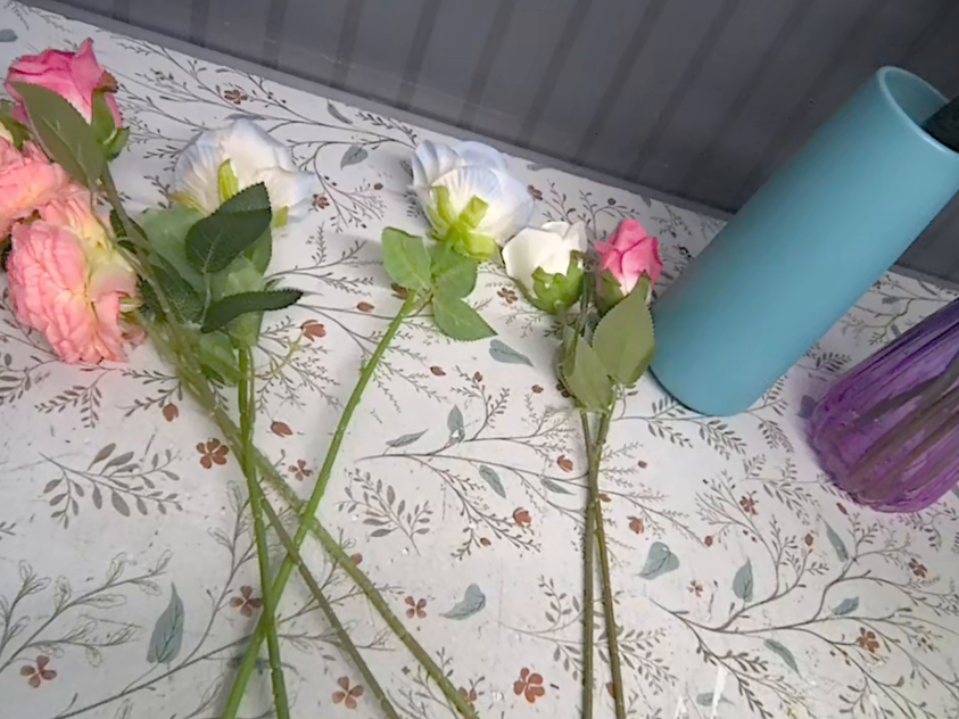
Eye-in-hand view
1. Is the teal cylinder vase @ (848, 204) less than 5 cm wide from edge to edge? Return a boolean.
False
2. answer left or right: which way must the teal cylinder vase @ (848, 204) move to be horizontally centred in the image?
Left
